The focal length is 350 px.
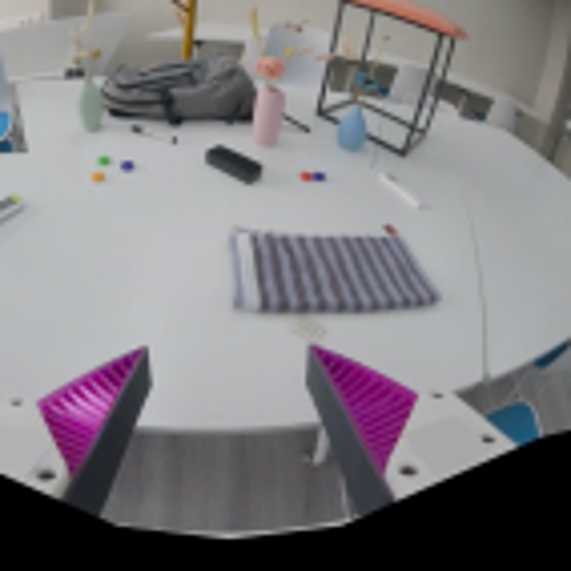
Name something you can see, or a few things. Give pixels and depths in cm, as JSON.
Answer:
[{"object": "counter", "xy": [62, 287], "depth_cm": 45.2}]

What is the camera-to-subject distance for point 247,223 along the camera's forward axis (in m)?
0.642

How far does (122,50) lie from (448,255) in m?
2.968

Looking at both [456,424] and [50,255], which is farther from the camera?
[50,255]

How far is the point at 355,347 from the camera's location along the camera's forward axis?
0.507m

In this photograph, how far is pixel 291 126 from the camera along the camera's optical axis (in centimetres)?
99.9

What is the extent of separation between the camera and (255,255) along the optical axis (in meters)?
0.582

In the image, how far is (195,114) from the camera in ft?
2.915

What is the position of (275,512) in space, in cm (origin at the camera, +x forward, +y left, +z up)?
(99.3, -0.4, -77.4)

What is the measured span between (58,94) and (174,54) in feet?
6.301

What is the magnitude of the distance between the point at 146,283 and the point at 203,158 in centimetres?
40.3

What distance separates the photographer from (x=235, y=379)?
17.11 inches

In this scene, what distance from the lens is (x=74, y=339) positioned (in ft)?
1.332

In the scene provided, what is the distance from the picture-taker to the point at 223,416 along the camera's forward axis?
15.65 inches

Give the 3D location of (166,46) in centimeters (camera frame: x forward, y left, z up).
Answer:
(230.0, 93.8, 196.2)

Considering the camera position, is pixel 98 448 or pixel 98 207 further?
pixel 98 207

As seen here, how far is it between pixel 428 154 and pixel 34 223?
3.809 feet
